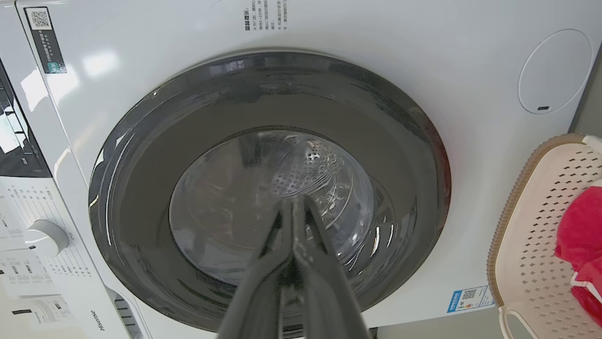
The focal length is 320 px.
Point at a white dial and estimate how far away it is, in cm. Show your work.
Pixel: (47, 236)
Opposite edges: (32, 224), (59, 252)
Span in the image = √((59 − 32)² + (252 − 224)²) = 39 px
Actual span ≈ 5.5 cm
Distance from the camera = focal length × actual span ÷ span in the image = 320 × 5.5 ÷ 39 = 45.1 cm
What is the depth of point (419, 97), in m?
0.385
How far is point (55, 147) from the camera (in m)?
0.399
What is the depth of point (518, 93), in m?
0.392
